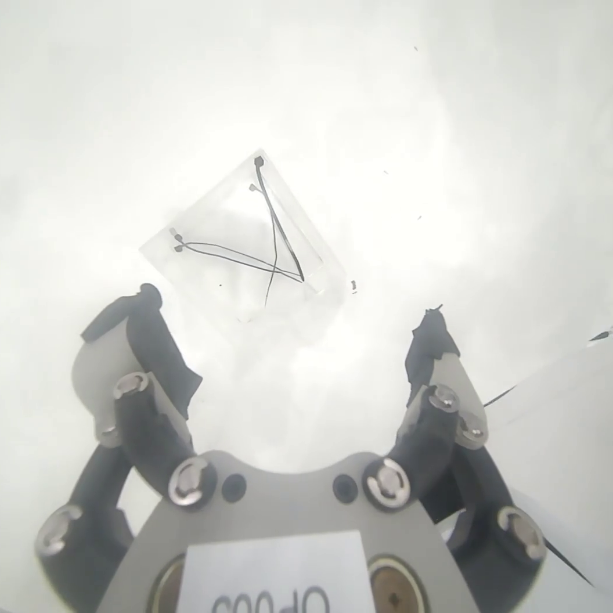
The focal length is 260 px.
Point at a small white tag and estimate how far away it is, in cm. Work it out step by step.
Pixel: (311, 573)
Edges: (184, 572), (367, 572)
Apparent span = 367 - 184 = 183 px
Actual span ≈ 3.3 cm
Distance = focal length * actual span / apparent span = 260 * 3.3 / 183 = 4.7 cm
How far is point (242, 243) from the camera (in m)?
0.20
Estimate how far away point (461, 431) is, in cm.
8.1
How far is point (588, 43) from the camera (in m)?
0.20
